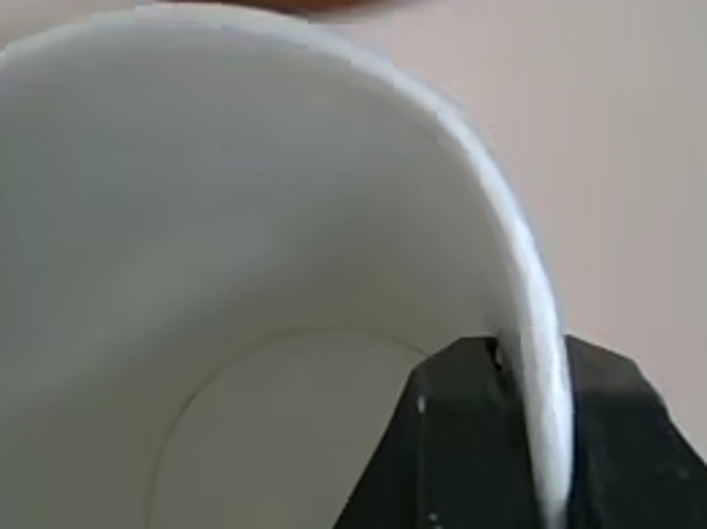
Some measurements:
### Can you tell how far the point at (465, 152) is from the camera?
Roughly 75 millimeters from the viewpoint.

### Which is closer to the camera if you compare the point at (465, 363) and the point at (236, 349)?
It's the point at (465, 363).

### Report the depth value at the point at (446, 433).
I'd say 70 millimeters.

